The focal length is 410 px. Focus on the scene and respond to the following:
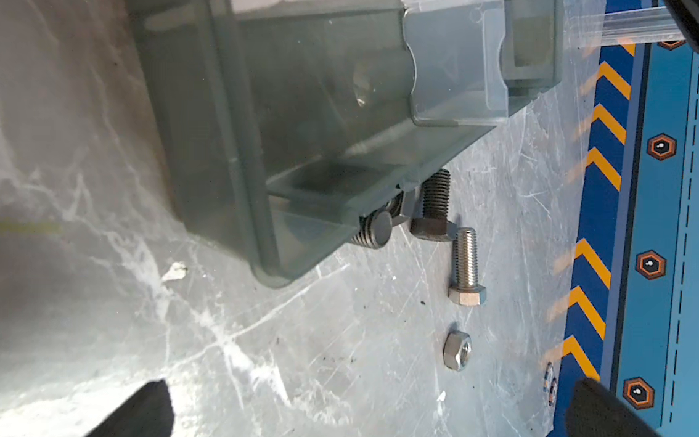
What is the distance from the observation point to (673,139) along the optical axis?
0.683 metres

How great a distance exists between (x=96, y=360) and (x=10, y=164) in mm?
56

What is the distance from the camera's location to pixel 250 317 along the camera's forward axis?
0.170 meters

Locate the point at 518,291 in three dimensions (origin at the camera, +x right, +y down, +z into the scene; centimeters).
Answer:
(18.4, 7.1, 45.1)

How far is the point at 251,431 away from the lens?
18.0 centimetres

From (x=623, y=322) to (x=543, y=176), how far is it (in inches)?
15.09

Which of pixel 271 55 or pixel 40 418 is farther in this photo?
pixel 271 55

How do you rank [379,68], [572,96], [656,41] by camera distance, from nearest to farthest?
[379,68], [572,96], [656,41]

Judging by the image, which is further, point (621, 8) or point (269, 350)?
point (621, 8)

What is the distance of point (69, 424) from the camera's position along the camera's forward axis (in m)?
0.126

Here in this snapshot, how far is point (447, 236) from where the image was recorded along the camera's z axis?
244 mm

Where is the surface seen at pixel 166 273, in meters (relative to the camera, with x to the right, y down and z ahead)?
(-0.058, 0.015, 0.140)

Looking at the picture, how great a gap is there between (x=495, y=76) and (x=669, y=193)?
68.3 centimetres

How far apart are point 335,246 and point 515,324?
39.6cm

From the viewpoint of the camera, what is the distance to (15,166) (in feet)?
0.345

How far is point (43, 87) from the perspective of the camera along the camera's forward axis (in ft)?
0.346

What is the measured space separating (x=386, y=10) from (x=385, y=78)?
3.2cm

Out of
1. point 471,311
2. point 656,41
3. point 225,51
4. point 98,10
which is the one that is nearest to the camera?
point 225,51

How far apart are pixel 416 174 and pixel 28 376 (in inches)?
5.06

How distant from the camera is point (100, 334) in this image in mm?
128

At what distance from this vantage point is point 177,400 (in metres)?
0.152

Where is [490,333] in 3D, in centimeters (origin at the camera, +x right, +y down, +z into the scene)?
(13.2, 9.8, 39.4)

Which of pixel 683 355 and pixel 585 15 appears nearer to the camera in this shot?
pixel 585 15
